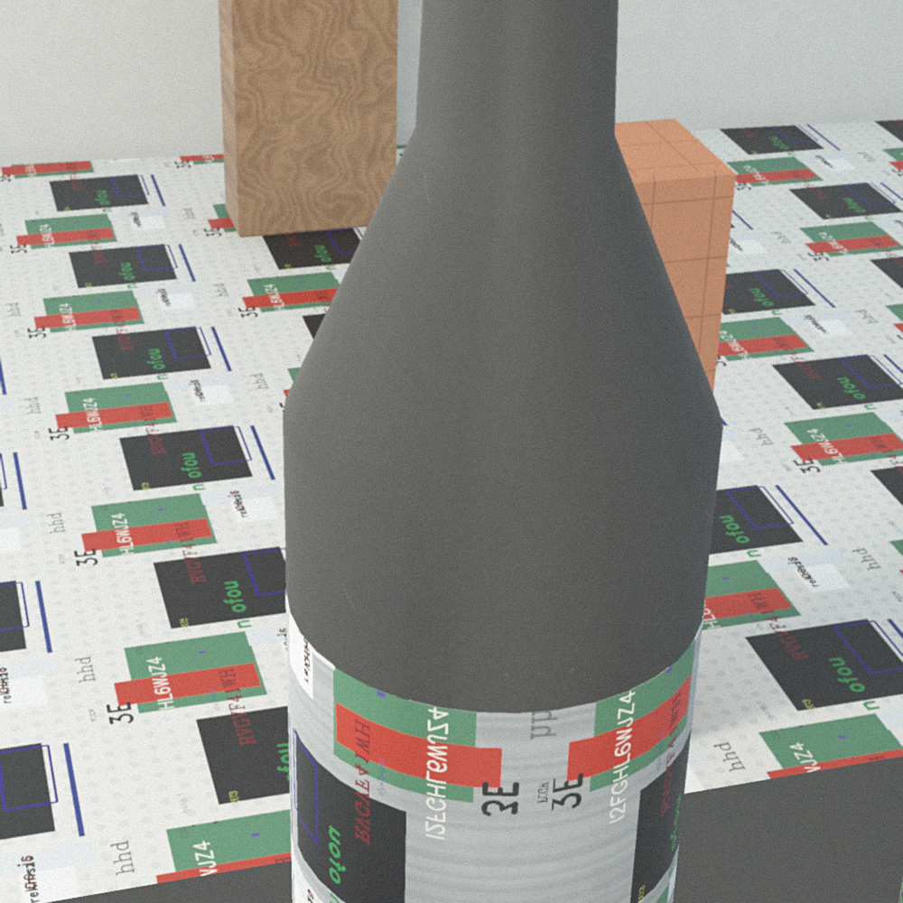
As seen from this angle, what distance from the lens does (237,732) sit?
1.859m

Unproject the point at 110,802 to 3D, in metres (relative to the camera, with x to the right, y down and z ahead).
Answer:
(-0.313, 0.323, 1.765)

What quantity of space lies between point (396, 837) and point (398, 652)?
1.55 inches

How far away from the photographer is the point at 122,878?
167.8cm

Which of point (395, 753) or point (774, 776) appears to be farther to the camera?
point (774, 776)

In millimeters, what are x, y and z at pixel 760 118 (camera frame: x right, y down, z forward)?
(545, -586, 3384)

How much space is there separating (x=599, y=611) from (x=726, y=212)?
1308 mm

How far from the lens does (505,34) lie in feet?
0.932

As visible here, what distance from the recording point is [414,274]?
300 millimetres

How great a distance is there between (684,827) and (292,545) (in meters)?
0.227

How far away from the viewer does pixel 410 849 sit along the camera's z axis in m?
0.335

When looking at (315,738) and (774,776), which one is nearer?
(315,738)

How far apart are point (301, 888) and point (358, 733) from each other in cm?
5.3

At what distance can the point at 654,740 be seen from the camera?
0.335 metres

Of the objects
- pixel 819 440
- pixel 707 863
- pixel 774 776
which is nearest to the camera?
pixel 707 863

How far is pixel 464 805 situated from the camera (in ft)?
1.073

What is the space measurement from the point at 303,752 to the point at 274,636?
166.7 cm

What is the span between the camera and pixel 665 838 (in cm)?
35.4

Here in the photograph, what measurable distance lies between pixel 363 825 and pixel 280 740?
60.42 inches

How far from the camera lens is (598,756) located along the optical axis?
32.7cm

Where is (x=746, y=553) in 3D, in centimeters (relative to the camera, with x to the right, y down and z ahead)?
(33.2, 11.5, 216.3)

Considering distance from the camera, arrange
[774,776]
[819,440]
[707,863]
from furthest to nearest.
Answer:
[819,440] > [774,776] > [707,863]
